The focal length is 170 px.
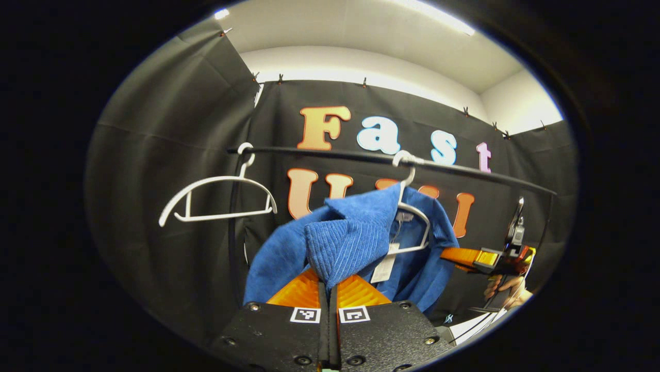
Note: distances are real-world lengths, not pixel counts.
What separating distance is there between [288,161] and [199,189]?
45.3 cm

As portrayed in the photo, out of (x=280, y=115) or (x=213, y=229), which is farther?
(x=280, y=115)

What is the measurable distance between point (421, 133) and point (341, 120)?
0.439 meters

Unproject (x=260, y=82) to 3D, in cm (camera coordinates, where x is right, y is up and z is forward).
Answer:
(-48.3, 84.7, 84.6)

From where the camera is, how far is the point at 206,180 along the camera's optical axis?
23.9 centimetres

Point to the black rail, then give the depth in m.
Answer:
(463,173), 0.212 m

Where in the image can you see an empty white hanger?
(216, 199)

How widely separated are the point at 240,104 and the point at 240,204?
0.637m

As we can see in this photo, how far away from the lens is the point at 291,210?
0.781m

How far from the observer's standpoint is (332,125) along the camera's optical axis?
784mm

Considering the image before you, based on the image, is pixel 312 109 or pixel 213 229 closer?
pixel 213 229

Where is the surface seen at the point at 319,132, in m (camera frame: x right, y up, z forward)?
(-0.049, 0.328, 0.787)

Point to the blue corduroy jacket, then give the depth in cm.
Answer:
(350, 243), 12.6 cm

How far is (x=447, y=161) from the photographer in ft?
2.323

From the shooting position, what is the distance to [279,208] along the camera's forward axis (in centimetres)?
80.1

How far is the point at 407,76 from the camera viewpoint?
76.1 cm

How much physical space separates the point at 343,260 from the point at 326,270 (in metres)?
0.016

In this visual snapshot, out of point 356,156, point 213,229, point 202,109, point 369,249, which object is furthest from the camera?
point 213,229

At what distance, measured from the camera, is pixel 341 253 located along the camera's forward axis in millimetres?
118

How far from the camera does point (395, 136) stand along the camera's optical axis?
0.752 m
